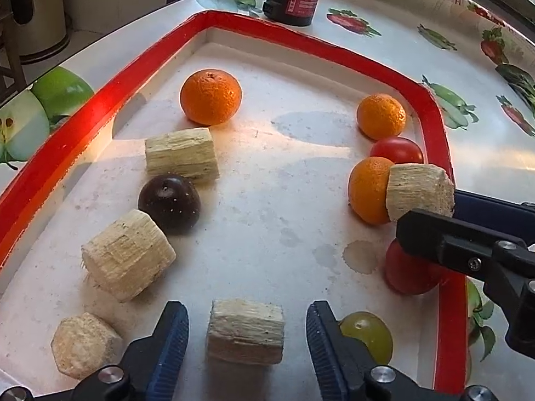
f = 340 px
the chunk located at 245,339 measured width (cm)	2.7
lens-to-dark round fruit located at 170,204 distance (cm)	13.9
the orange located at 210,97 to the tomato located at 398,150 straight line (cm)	11.3
